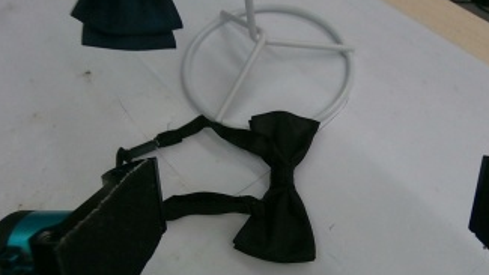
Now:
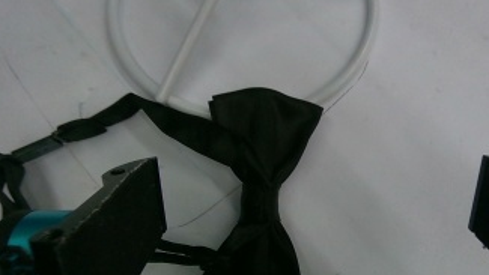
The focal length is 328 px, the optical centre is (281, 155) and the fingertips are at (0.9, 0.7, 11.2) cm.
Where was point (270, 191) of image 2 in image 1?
[289, 167]
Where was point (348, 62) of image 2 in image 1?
[335, 98]
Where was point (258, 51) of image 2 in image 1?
[278, 93]
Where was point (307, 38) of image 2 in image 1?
[309, 84]
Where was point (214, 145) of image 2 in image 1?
[252, 143]
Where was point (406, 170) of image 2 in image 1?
[377, 161]
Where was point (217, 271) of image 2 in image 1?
[257, 213]
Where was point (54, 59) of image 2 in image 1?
[149, 100]
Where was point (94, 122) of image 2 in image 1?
[177, 133]
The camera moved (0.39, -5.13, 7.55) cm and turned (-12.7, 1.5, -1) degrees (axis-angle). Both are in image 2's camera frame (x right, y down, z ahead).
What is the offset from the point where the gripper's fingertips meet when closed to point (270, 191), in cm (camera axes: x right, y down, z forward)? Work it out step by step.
Same point in image 1: (289, 167)
Lens distortion: small
Without the rotation = (289, 167) rotated by (12.7, -1.5, 1) degrees = (281, 94)
Parallax in y = 94 − 191 = -97 px
Pixels from centre = 94 − 155 = -61 px
Depth = (focal length × move down − pixels from centre × move ahead) ÷ parallax = (328 × (-5.13) − (-61) × 7.55) ÷ (-97) = (-1682.64 − (-460.55)) ÷ (-97) = -1222.09 ÷ (-97) = 12.6 cm
Right of the camera = (x − centre x) × depth ÷ focal length = (270 − 281) × 12.6 ÷ 328 = -0.4 cm
Down from the camera = (y − centre y) × depth ÷ focal length = (191 − 155) × 12.6 ÷ 328 = 1.4 cm
From the fingertips = (right, down, depth) − fingertips = (-0.4, 1.4, 12.6) − (0.9, 0.7, 11.2) = (-1.3, 0.7, 1.4) cm
Between the fingers? maybe
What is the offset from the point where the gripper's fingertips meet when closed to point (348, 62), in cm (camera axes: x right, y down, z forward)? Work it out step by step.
Same point in image 1: (335, 98)
Lens distortion: small
Without the rotation = (335, 98) rotated by (12.7, -1.5, 1) degrees = (331, 20)
Parallax in y = 20 − 62 = -42 px
Pixels from centre = 20 − 155 = -135 px
Depth = (focal length × move down − pixels from centre × move ahead) ÷ parallax = (328 × (-5.13) − (-135) × 7.55) ÷ (-42) = (-1682.64 − (-1019.25)) ÷ (-42) = -663.39 ÷ (-42) = 15.8 cm
Right of the camera = (x − centre x) × depth ÷ focal length = (348 − 281) × 15.8 ÷ 328 = 3.2 cm
Down from the camera = (y − centre y) × depth ÷ focal length = (62 − 155) × 15.8 ÷ 328 = -4.5 cm
From the fingertips = (right, down, depth) − fingertips = (3.2, -4.5, 15.8) − (0.9, 0.7, 11.2) = (2.3, -5.2, 4.6) cm
Between the fingers? no
